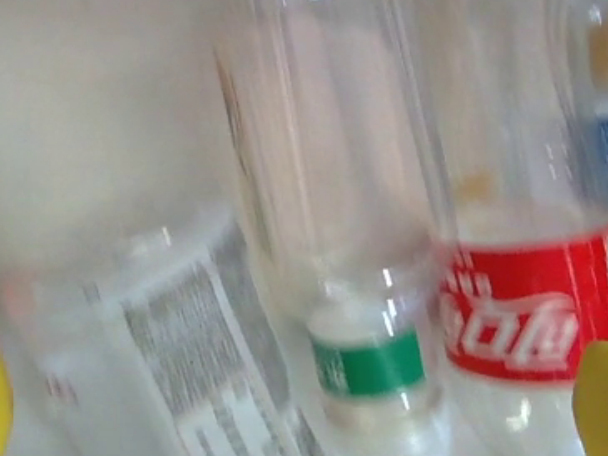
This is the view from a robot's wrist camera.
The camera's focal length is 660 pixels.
Operator: Suppose you stand behind the camera facing the same way. Which shoulder, right or left, is the white-labelled bottle seen at (197,385) closer to?
Robot: Left.
Operator: Viewing this photo the right way up, on which side of the white-labelled bottle seen at (197,385) does the red-labelled bottle seen at (530,310) appear: left or right?
Robot: Right.
